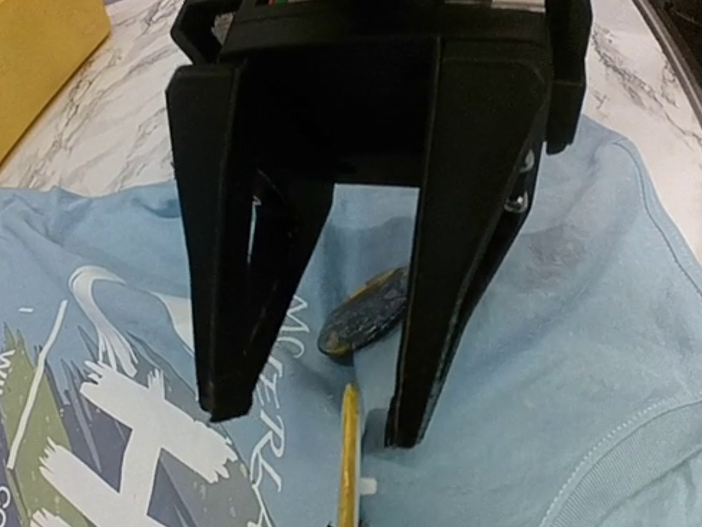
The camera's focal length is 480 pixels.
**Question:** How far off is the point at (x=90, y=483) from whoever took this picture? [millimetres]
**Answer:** 174 millimetres

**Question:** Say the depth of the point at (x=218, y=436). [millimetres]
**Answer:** 178 millimetres

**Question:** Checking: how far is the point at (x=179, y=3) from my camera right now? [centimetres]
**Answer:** 47.1 centimetres

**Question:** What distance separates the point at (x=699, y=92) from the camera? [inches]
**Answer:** 9.9 inches

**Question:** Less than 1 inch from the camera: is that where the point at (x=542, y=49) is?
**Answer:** no

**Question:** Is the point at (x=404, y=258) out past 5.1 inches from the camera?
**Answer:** yes

